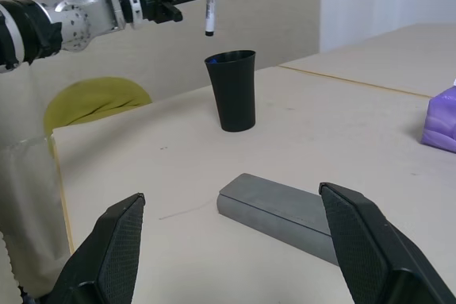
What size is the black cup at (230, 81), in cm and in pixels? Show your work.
Physical size ~ 13.0 cm
Edge pixels: (230, 51), (230, 131)
Apparent size = 131 - 51 = 80 px
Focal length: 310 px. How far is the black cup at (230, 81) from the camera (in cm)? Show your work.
Depth = focal length * physical size / apparent size = 310 * 13.0 / 80 = 50.4 cm
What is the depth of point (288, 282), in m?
0.26
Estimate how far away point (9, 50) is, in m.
0.34
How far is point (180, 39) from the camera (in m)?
1.10
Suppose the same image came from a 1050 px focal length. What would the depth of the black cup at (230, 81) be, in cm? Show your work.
Depth = focal length * physical size / apparent size = 1050 * 13.0 / 80 = 170.6 cm
